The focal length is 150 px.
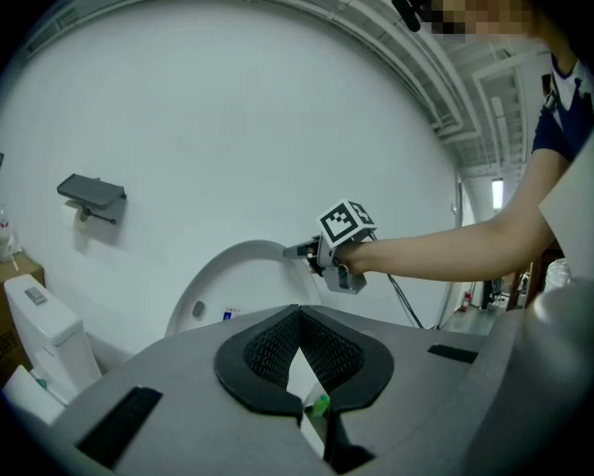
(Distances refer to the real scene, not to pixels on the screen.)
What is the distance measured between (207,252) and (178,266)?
4.02 inches

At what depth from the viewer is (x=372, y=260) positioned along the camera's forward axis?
0.752 ft

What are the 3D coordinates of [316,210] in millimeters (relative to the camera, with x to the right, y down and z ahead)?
(73, -102, 529)

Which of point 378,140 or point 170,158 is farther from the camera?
point 378,140

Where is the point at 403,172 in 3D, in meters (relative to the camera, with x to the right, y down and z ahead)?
(0.650, -0.393, 0.727)

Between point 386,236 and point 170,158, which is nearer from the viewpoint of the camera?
point 170,158

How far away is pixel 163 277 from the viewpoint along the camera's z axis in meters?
0.343

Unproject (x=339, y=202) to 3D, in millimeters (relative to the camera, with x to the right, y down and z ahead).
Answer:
(73, -61, 243)

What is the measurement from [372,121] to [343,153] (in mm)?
340

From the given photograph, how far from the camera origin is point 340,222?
236 mm

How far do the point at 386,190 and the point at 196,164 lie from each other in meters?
0.829

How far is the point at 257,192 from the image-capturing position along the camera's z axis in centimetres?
44.6

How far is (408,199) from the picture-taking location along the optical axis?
75.7cm

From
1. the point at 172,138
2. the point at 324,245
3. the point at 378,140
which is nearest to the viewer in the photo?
the point at 324,245

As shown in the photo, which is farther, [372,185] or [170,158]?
[372,185]

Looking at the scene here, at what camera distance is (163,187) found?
0.331 m

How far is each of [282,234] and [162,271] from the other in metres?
0.399

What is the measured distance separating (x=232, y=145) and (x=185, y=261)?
392 mm

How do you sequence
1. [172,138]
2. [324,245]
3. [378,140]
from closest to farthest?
[324,245]
[172,138]
[378,140]

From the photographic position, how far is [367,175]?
24.20 inches

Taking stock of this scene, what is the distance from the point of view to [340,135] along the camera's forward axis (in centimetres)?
54.5

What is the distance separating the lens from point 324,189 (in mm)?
536

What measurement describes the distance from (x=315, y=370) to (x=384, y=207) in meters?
0.765
